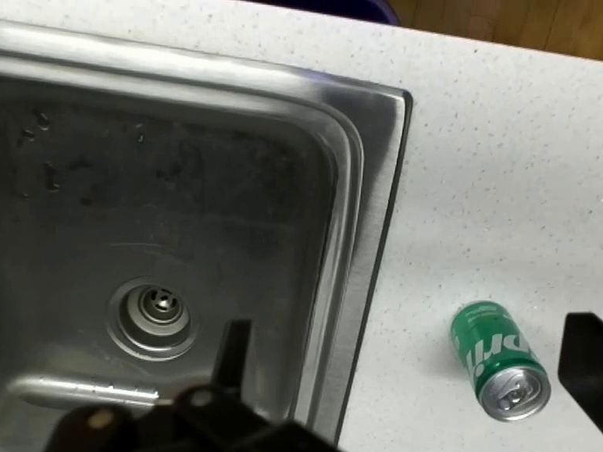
The width across the green can works out to 5.2 cm.
The actual length of the green can is close to 11.1 cm.
